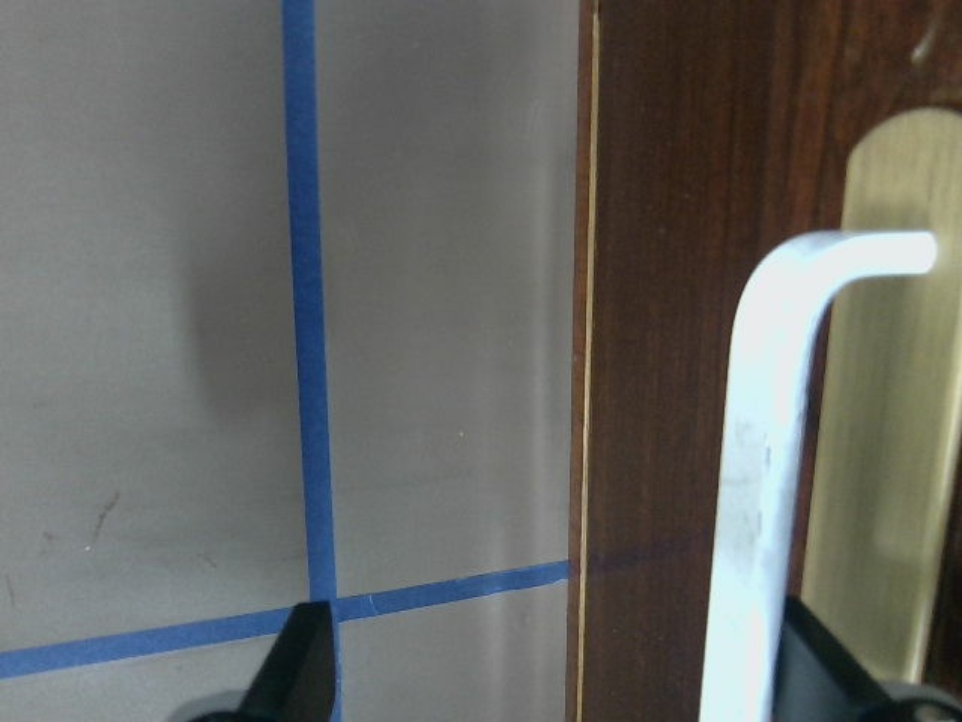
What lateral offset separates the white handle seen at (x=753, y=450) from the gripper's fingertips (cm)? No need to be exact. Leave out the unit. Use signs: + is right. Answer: +4
